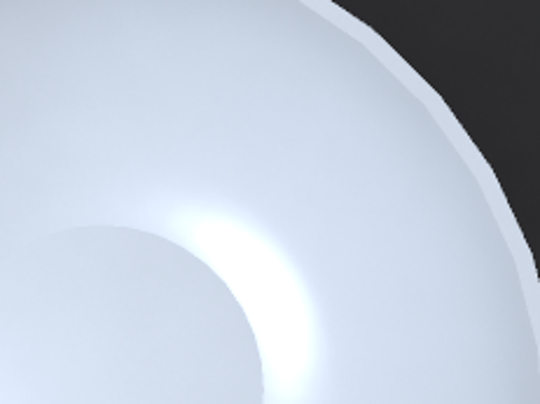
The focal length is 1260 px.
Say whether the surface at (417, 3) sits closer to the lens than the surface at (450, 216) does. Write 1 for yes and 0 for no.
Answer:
0
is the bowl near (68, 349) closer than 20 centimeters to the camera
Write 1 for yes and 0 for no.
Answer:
0
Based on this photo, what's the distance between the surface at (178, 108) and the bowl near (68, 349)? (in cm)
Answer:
6.0 centimeters
